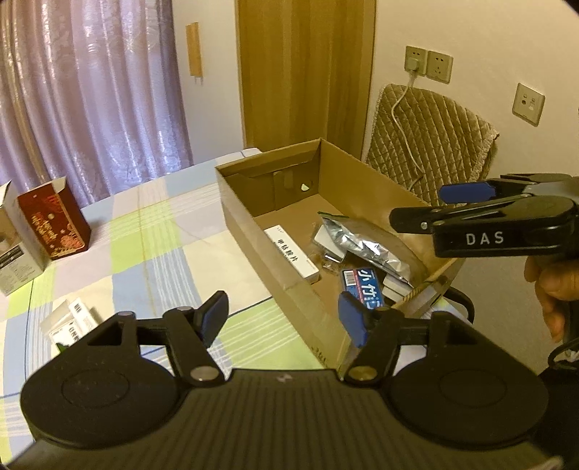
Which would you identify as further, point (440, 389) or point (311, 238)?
point (311, 238)

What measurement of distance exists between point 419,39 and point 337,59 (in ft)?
0.907

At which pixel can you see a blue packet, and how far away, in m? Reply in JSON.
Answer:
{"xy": [363, 286], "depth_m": 0.352}

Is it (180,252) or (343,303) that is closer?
(343,303)

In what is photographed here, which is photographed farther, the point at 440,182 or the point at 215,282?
the point at 440,182

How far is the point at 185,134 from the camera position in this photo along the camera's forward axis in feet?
4.598

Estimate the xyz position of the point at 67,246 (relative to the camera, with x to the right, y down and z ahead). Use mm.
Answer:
(-440, 33, 414)

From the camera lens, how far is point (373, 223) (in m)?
0.443

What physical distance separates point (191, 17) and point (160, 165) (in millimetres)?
898

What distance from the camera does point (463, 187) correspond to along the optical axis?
0.647 ft

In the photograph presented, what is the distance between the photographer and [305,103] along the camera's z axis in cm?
75.6

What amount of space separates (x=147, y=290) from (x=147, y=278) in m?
0.026

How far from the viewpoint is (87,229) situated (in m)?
0.467

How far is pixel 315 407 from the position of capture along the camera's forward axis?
0.049 m

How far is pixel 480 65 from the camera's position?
0.474m

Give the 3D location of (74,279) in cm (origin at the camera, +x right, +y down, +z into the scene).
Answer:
(-39.6, 9.2, 39.0)

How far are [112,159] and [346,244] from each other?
1.420 meters

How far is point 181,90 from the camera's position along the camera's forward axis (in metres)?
1.173
